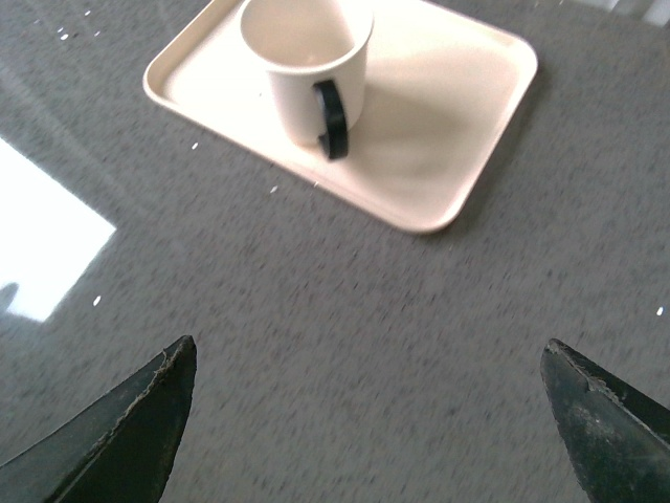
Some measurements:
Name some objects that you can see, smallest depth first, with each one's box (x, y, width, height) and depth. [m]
- white mug: [239, 0, 135, 159], 0.279 m
- beige tray: [143, 0, 394, 233], 0.371 m

